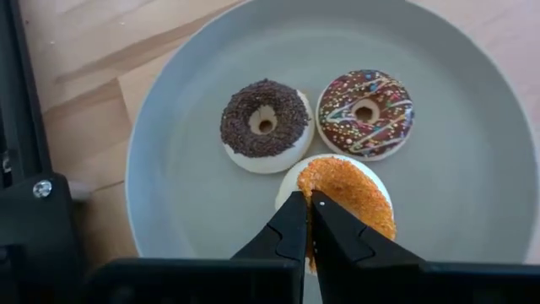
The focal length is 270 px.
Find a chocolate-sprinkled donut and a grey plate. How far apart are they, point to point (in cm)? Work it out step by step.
Chocolate-sprinkled donut: at (364, 115), depth ≈ 14.2 cm
Grey plate: at (458, 176), depth ≈ 13.9 cm
Difference in the image plane ≈ 5.7 cm
Depth difference = 14.2 − 13.9 = 0.3 cm
Distance = √(difference in the image plane² + depth difference²) = √(5.7² + 0.3²) = 5.7 cm
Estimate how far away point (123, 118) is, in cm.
17.6
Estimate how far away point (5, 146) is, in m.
0.16
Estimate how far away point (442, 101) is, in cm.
14.7
